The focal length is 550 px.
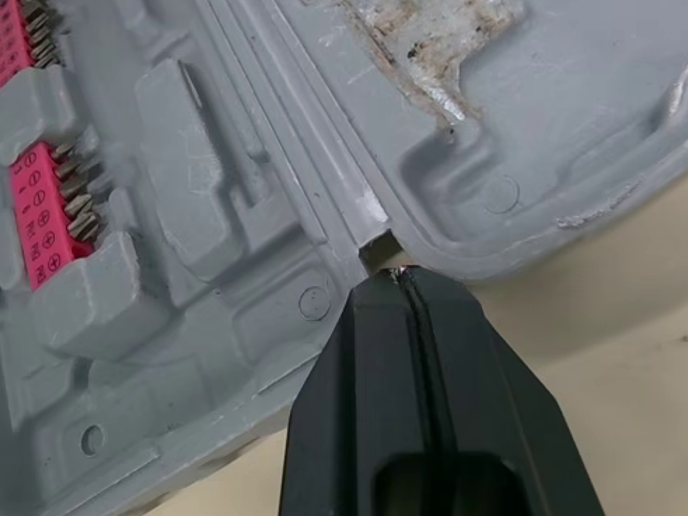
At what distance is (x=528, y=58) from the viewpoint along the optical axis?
12.9 cm

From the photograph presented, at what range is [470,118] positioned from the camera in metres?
0.12

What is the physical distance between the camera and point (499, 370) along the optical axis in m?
0.07

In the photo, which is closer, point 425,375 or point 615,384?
point 425,375

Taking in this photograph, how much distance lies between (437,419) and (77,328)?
0.358 feet

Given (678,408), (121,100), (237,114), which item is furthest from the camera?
(121,100)

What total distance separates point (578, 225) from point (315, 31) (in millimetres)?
77

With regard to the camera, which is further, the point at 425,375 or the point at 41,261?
the point at 41,261

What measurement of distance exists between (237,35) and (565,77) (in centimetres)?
8.1

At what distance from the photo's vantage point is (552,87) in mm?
126

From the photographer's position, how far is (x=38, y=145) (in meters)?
0.16

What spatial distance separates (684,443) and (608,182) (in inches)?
2.28

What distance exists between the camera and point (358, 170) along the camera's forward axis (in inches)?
4.47

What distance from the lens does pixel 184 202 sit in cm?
13.7

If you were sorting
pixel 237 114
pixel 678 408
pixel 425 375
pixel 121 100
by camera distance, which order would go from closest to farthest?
pixel 425 375 → pixel 678 408 → pixel 237 114 → pixel 121 100

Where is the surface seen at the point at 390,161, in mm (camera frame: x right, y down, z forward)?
(10, -20, 113)

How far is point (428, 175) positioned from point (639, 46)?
58 mm

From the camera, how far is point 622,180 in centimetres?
9.2

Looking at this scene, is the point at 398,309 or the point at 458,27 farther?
the point at 458,27

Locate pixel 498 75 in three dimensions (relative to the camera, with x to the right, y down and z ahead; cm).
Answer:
(3.7, -4.4, 12.9)

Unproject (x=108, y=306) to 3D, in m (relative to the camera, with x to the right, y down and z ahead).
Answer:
(-0.059, 0.012, 0.138)

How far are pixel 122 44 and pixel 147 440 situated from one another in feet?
0.43

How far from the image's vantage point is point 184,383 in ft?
0.47
